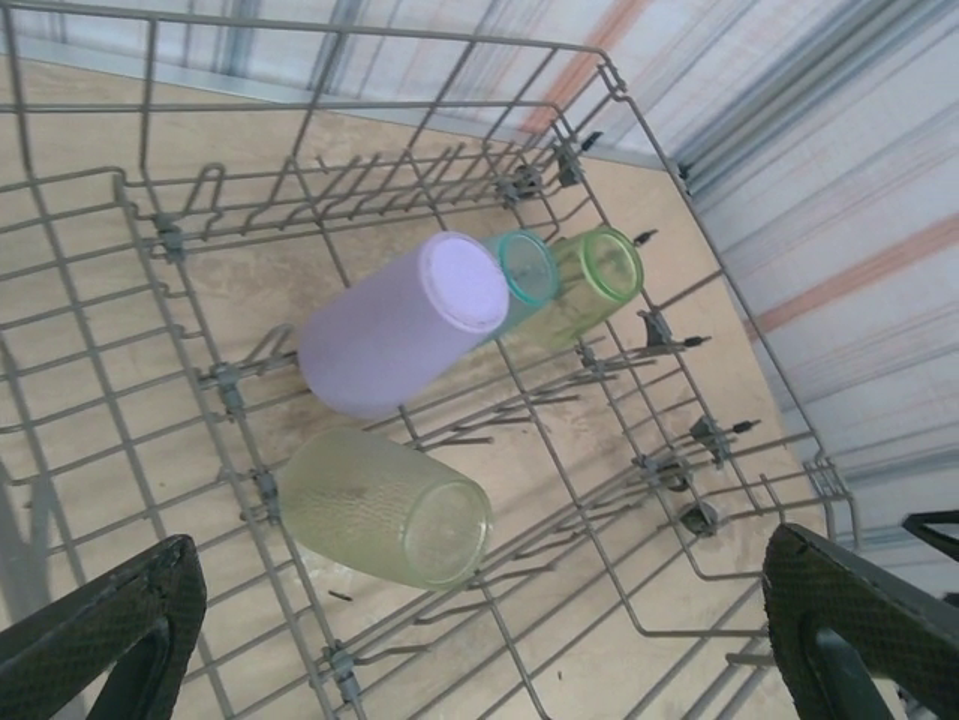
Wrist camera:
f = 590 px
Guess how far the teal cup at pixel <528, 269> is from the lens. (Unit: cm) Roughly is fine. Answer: Its depth is about 39 centimeters.
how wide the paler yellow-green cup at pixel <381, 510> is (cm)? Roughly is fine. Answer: Approximately 7 centimeters.
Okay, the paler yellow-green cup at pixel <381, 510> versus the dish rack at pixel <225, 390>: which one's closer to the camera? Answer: Should be the paler yellow-green cup.
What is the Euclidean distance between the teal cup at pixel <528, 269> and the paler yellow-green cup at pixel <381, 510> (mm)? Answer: They're about 189 millimeters apart.
